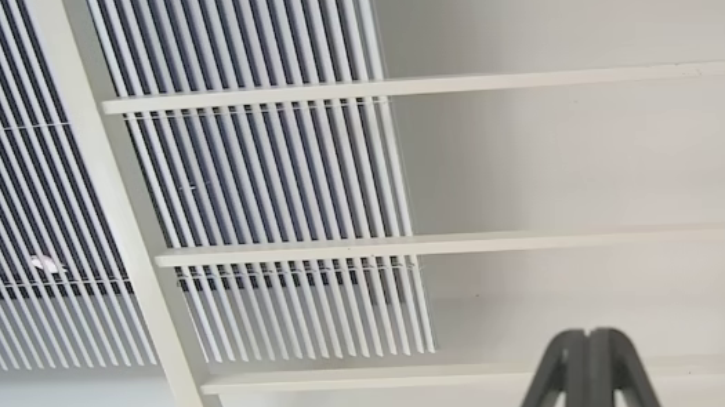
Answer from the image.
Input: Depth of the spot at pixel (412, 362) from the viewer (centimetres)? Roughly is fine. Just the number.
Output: 104
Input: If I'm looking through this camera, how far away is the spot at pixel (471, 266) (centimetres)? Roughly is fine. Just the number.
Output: 110
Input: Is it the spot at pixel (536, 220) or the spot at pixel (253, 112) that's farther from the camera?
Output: spot at pixel (536, 220)
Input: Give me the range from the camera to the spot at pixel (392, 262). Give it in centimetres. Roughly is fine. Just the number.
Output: 96
